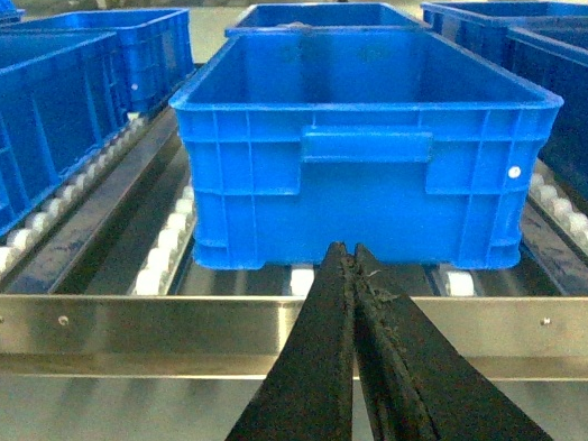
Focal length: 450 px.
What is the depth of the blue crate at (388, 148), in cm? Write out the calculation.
True size ≈ 29.1 cm
Edges: (188, 149), (539, 148)
Size in pixels = √((539 - 188)² + (149 - 148)²) = 351 px
Distance from the camera = focal length × true size / size in pixels = 450 × 29.1 / 351 = 37.3 cm
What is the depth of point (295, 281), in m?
0.42
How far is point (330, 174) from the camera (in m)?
0.38
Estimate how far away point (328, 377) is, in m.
0.06
